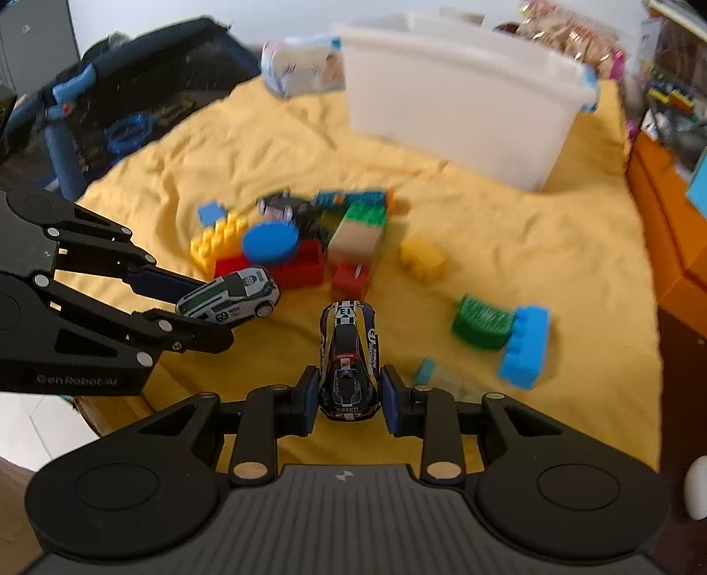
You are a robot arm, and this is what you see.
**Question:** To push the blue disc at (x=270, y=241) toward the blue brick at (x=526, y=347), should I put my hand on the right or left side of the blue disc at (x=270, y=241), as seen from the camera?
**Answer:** left

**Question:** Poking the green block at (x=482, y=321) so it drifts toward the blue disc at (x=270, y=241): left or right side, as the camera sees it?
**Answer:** right

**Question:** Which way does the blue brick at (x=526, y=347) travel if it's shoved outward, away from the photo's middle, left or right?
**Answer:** right

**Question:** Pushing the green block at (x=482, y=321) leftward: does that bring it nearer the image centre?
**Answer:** yes

